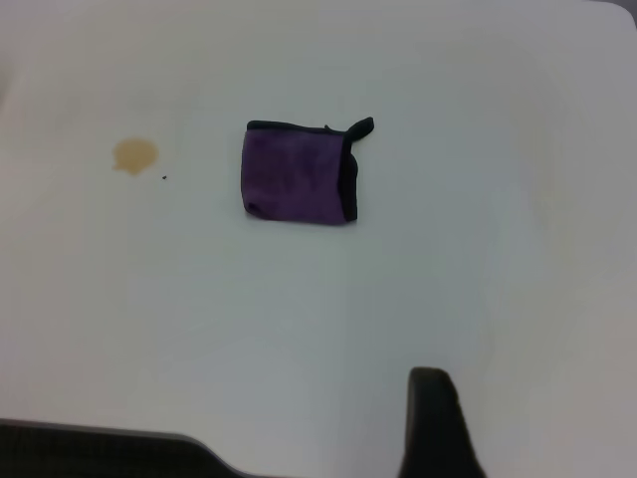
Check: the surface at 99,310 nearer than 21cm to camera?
no
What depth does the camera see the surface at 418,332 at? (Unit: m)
0.515m
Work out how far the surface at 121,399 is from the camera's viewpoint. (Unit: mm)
479mm
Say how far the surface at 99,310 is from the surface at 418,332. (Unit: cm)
27.2cm
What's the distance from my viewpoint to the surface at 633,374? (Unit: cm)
50.0cm
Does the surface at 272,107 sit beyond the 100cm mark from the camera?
no
